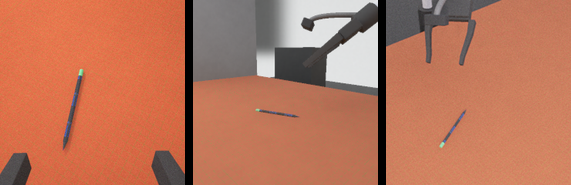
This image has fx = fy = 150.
Could you check which is nearer to the camera, the pen at (72,108) or the surface at (75,51)?
Answer:
The pen at (72,108).
Estimate the camera's range to the surface at (68,5).
Answer:
0.362 m.
Which sits closer to the camera, the surface at (176,2) or the surface at (90,174), in this frame?
Answer:
The surface at (90,174).
How big is the depth gap between the surface at (23,18) and the surface at (91,45)?
Answer:
0.049 m.
How far is the surface at (86,21) from me, looking through this camera?
Answer:
0.336 m.
